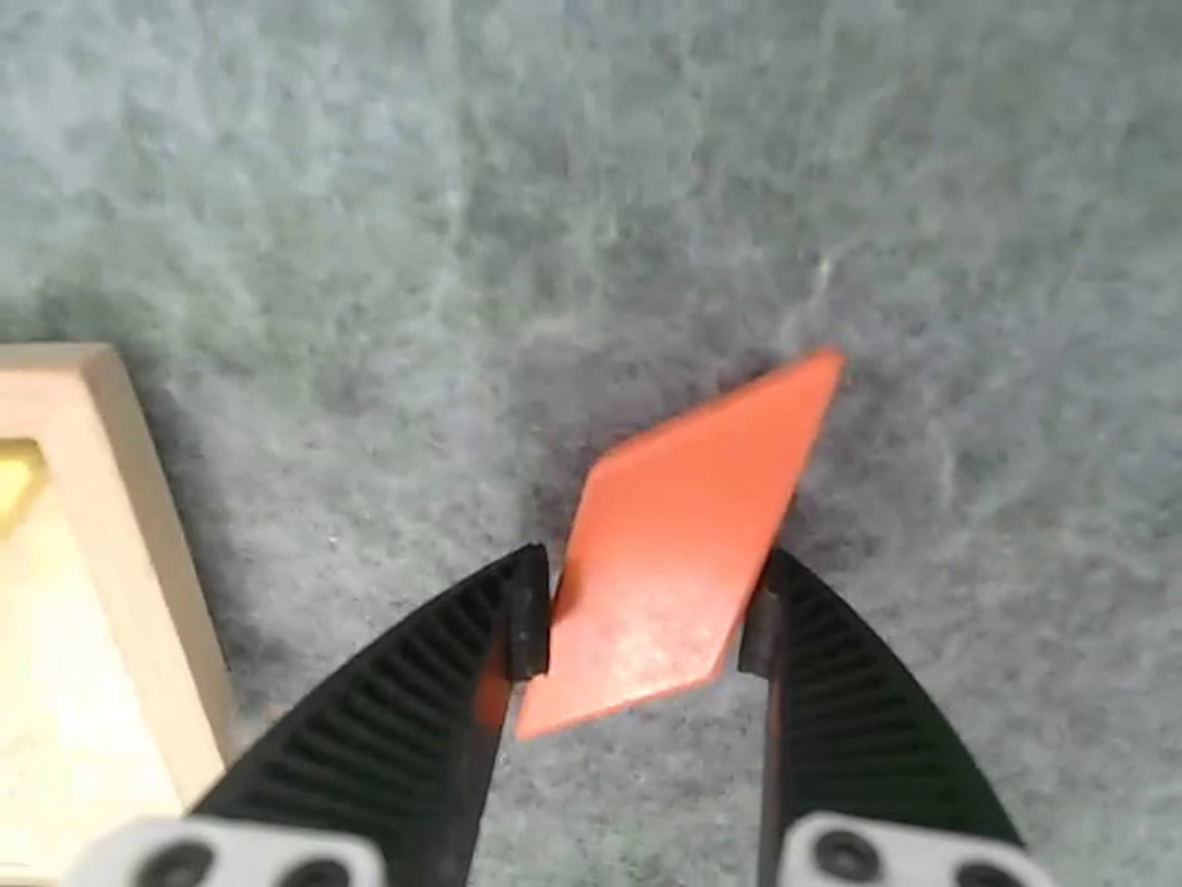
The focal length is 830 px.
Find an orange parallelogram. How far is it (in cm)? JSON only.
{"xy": [686, 547], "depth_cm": 10.9}
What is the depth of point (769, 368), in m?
0.11
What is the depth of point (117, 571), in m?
0.12
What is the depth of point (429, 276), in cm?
10.4
